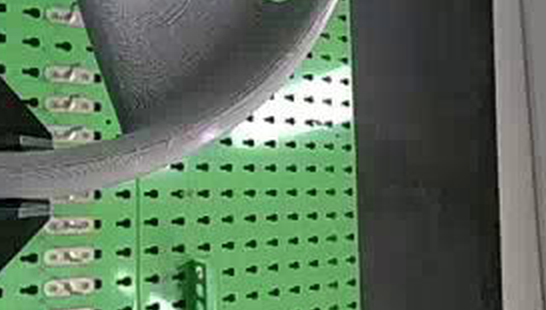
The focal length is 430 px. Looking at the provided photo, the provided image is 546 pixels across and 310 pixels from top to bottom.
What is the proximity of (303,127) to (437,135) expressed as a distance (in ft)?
1.600

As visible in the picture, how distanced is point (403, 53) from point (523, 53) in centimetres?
53.8

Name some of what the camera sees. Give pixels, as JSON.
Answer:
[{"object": "gray wheel", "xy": [169, 137]}]

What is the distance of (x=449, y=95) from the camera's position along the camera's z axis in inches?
49.87

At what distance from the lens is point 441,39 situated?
126.6cm

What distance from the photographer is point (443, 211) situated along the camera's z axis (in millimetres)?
1221

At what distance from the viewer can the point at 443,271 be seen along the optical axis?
119.6cm

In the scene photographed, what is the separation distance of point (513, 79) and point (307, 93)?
2.751ft

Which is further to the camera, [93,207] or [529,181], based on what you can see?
[529,181]

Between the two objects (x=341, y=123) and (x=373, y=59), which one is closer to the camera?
(x=341, y=123)

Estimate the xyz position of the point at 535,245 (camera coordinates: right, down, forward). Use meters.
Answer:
(0.811, 0.284, 1.424)

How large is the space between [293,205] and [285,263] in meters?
0.118

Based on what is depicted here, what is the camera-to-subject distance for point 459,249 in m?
1.238

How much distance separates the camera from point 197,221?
0.777 meters

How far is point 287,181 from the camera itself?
88.8cm

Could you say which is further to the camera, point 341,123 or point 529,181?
point 529,181

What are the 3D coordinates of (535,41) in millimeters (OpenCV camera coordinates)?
(817, -357, 1470)

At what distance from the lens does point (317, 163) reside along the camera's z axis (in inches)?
36.72
